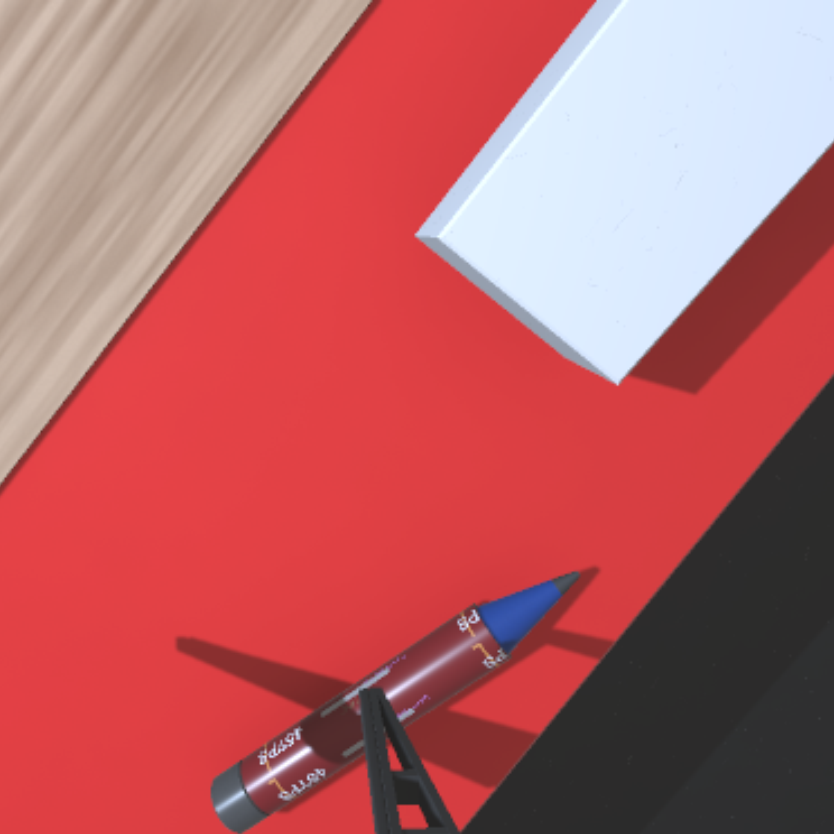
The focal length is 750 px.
The box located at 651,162 within 9 centimeters of the fingers' ends?
No

The marker within 19 centimeters of the fingers' ends?
Yes

Point 588,70 within 9 centimeters of the fingers' ends?
No

Point 559,140 within 8 centimeters of the fingers' ends?
No

